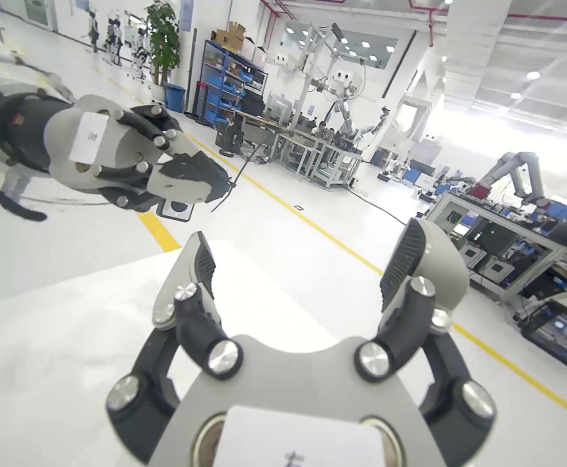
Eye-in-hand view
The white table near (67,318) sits 0.29 metres from the camera.
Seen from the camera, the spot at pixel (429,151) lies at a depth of 5.64 metres.
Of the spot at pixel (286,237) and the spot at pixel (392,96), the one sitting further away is the spot at pixel (392,96).
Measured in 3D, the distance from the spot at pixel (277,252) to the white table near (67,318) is 1.46 metres.
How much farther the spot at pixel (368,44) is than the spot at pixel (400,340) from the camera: 5.21 metres.
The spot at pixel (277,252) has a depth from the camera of 1.73 metres.
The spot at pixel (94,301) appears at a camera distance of 0.32 metres.
